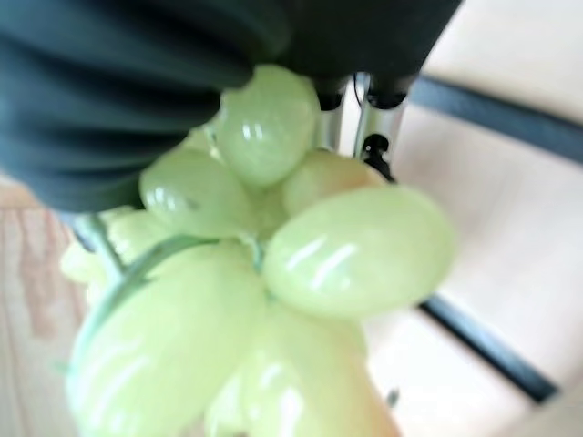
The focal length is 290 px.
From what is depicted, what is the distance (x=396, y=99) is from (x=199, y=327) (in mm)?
94

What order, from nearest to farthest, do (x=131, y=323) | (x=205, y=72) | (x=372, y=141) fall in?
(x=205, y=72)
(x=131, y=323)
(x=372, y=141)

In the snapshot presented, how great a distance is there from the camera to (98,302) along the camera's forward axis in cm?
7.7

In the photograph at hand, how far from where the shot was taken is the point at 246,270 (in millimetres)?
85

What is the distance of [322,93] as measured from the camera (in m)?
0.09

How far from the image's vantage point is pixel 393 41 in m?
0.07

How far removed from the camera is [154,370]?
70 millimetres

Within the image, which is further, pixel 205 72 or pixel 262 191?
pixel 262 191

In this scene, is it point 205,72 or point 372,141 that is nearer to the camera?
point 205,72

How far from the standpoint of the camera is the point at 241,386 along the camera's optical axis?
3.21 inches

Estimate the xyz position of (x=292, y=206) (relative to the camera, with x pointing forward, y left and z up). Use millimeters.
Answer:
(91, -5, 9)

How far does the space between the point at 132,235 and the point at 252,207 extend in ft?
0.12

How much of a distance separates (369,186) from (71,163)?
0.238 ft

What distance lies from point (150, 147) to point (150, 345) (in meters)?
0.05

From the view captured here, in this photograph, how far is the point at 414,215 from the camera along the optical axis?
7.3cm

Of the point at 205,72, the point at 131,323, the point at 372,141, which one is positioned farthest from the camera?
the point at 372,141

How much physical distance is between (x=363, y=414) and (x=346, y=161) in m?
0.07

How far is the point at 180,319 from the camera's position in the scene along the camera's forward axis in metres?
0.07

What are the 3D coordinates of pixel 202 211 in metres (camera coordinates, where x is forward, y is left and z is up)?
(0.076, 0.020, 0.006)

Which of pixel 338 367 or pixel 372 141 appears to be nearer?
pixel 338 367

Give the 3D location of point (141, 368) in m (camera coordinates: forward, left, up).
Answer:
(0.069, 0.033, -0.032)

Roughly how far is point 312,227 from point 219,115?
3.7cm

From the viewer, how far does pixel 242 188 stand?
8.6 centimetres
